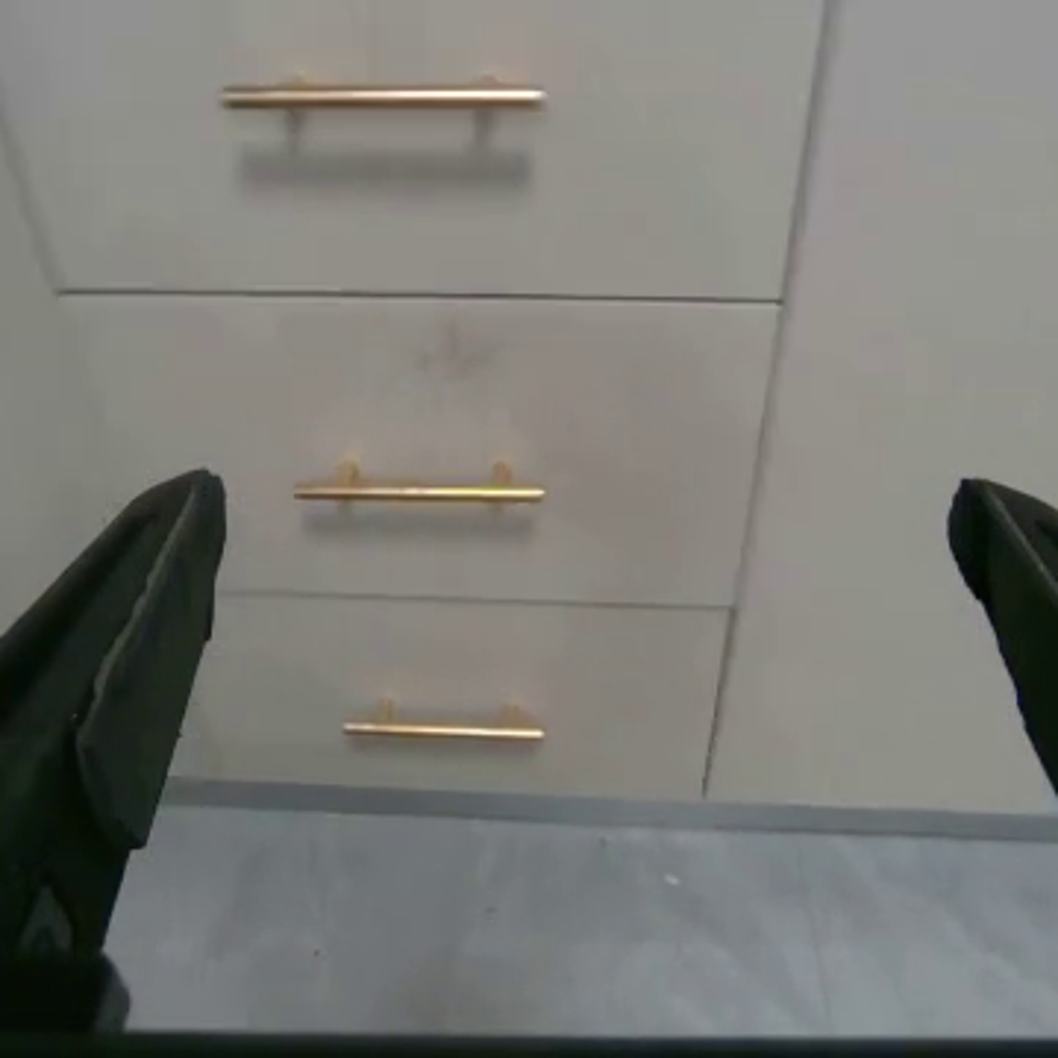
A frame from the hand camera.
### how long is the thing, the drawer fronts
0.348 m

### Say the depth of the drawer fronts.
0.513 m

